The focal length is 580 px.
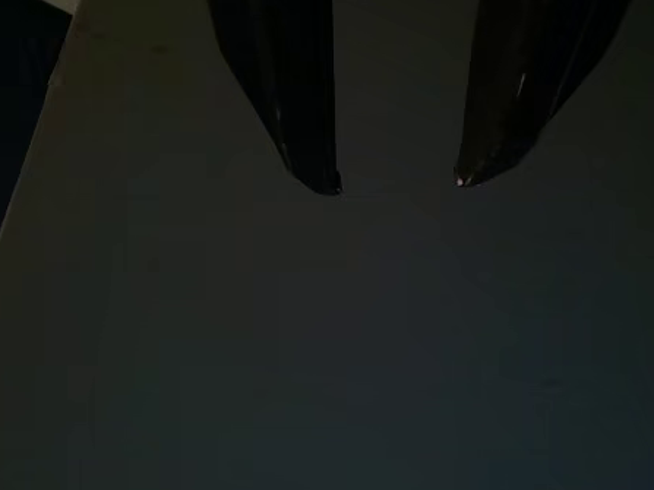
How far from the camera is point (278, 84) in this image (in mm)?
79

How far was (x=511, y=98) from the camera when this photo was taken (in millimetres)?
81

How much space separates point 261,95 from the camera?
82mm

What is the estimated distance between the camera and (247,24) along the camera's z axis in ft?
0.24

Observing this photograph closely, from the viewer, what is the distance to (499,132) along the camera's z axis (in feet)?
0.28

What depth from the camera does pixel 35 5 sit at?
95.6 cm

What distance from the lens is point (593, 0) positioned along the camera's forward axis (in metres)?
0.07

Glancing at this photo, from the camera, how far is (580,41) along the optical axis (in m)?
0.07
